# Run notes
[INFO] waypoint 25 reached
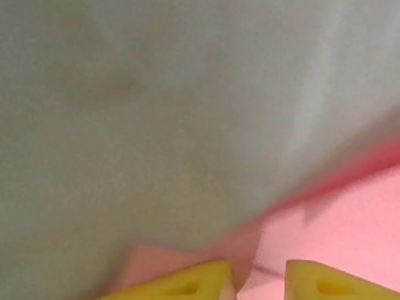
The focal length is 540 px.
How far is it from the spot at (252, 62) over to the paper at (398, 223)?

6.0 cm

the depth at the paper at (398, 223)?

12.1 cm

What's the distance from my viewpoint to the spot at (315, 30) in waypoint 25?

8.9 cm

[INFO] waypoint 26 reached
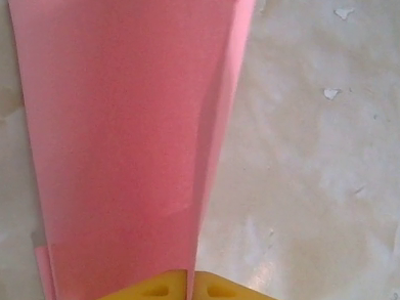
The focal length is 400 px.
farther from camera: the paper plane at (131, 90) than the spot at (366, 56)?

no

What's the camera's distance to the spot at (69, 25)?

12.1 cm

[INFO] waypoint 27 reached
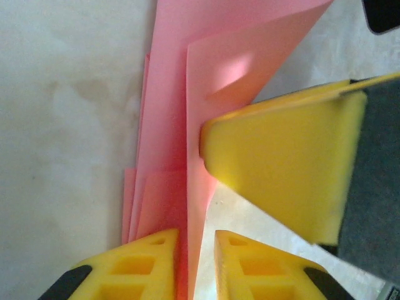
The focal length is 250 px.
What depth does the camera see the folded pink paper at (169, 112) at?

8.9 cm

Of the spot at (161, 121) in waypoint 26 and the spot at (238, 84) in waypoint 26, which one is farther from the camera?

the spot at (238, 84) in waypoint 26

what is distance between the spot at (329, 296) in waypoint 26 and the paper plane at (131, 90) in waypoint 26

9.7 cm

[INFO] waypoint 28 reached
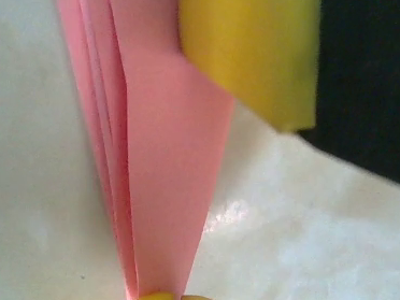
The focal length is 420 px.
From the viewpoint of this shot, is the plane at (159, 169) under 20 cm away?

yes

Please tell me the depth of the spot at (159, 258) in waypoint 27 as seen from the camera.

6.9 cm

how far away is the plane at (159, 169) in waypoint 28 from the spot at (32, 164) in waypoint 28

2.5 cm

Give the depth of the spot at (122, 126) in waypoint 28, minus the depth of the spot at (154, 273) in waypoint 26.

-2.9 cm

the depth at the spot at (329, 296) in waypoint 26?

14.0 cm

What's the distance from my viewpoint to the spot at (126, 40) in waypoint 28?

8.0 cm

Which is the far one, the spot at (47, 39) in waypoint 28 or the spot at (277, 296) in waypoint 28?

the spot at (277, 296) in waypoint 28

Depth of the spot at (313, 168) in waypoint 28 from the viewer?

11.3 cm

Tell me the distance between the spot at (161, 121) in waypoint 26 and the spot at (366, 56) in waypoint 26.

12.4 cm

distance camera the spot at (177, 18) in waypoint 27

8.7 cm

